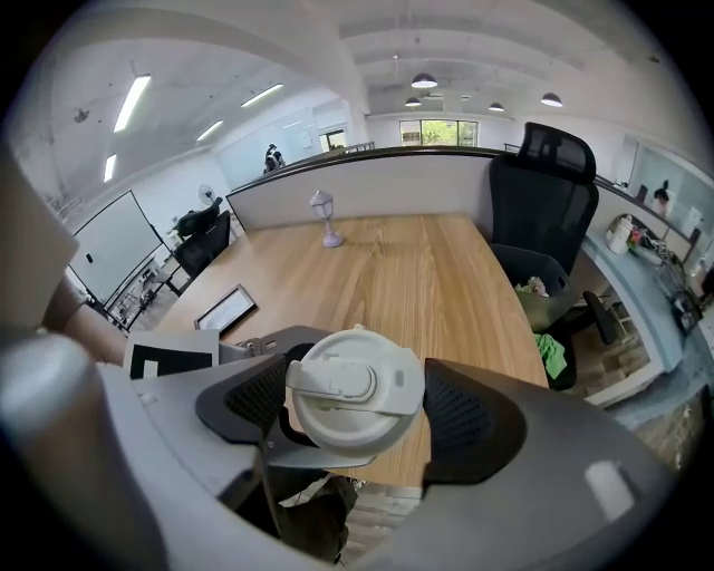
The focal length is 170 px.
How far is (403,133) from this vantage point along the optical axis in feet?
14.127

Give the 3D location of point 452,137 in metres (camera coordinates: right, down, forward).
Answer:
(3.151, -4.648, 4.082)

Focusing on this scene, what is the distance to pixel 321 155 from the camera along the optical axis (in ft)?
6.584

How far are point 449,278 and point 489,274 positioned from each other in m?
0.116

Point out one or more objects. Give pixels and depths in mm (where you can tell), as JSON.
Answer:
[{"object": "black chair", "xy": [541, 190]}, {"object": "white lid", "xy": [355, 390], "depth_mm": 86}]

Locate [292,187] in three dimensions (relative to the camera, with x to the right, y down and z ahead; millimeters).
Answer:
(-300, -434, 713)

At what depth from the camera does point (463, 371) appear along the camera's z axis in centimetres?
6.2

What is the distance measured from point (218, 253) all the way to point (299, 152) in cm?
494.2

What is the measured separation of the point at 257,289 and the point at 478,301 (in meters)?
0.615

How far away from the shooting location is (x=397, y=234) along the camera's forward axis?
58.1 cm

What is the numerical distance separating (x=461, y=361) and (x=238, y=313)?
0.550m

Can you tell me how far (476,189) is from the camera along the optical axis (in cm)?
54.5

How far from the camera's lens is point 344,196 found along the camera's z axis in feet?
2.300

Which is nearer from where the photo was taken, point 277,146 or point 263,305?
point 263,305

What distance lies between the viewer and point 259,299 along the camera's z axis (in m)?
0.459

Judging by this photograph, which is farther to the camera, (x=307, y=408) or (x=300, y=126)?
(x=300, y=126)

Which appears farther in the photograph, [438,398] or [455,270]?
[455,270]

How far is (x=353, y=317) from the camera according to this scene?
1.200 feet
